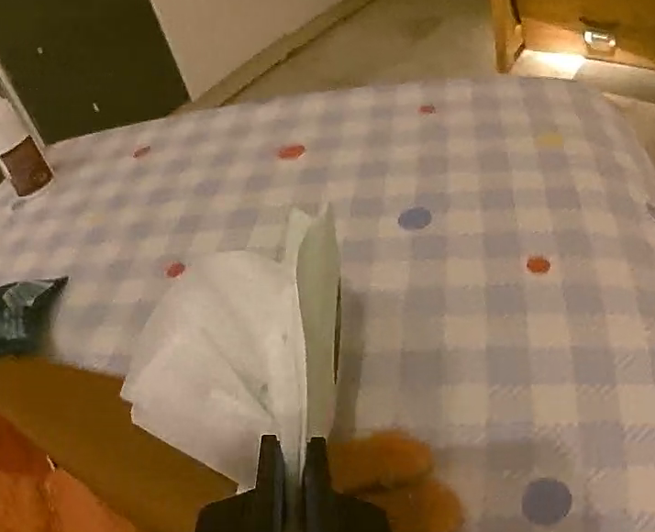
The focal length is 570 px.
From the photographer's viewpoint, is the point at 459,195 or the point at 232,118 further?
the point at 232,118

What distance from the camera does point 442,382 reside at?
181 millimetres

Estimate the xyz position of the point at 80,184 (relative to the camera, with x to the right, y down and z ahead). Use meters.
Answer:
(-0.162, -0.056, 0.347)

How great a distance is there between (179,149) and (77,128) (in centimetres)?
86.1

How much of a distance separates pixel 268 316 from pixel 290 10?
1.524 m

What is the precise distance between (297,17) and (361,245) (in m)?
1.450

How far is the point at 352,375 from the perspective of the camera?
0.627 feet

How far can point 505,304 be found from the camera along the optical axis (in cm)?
19.9

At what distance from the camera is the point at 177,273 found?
0.254 meters

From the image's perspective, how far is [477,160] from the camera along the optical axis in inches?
10.55

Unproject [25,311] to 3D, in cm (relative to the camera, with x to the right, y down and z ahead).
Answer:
(-14.0, 1.9, 23.6)

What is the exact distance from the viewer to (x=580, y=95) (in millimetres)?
305

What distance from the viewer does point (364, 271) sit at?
22.7cm

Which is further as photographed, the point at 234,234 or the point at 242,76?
the point at 242,76

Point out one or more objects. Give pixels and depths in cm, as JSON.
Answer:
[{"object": "checked table", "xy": [514, 292], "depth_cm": 20.3}, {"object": "thin plastic bag", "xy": [234, 338], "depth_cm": 13.3}]

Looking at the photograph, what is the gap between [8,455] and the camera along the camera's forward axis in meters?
0.184

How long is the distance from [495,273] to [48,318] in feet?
0.678

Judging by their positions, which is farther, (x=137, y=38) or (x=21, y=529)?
(x=137, y=38)
